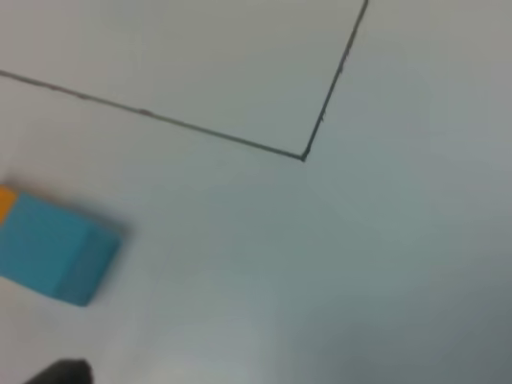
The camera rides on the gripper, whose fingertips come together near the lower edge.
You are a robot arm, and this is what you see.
Lateral offset direction of the cyan block seen at (x=53, y=248) relative to the TCP: left or right?
A: right
B: left
B
What is the depth value of the cyan block seen at (x=53, y=248)?
A: 0.156 meters
B: 0.264 meters
C: 0.092 meters
D: 0.446 meters
B
